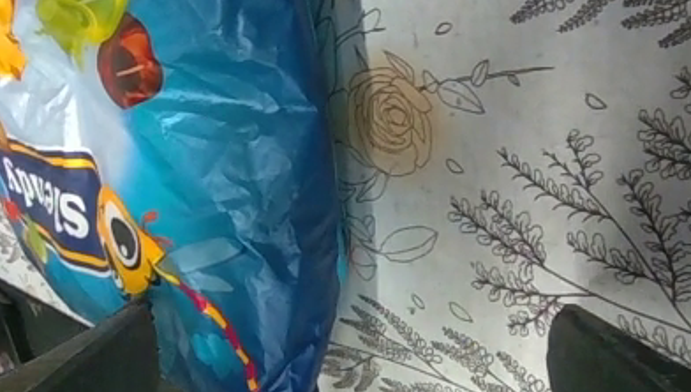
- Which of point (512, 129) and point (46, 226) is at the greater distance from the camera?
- Point (46, 226).
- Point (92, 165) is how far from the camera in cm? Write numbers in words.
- Twenty centimetres.
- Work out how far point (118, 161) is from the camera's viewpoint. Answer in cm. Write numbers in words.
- Nineteen centimetres.
